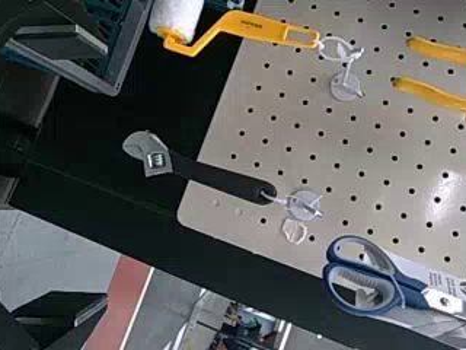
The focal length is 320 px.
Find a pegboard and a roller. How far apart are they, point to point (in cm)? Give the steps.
Pegboard: pixel (434, 188), depth ≈ 34.7 cm
Roller: pixel (261, 31), depth ≈ 29.4 cm
Offset across the image ≈ 24.3 cm
Depth offset = 34.7 - 29.4 = 5.3 cm
Total distance = √(offset across the image² + depth offset²) = √(24.3² + 5.3²) = 24.9 cm
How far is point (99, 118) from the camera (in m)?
0.442
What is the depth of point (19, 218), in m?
1.418
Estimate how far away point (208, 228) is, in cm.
36.2
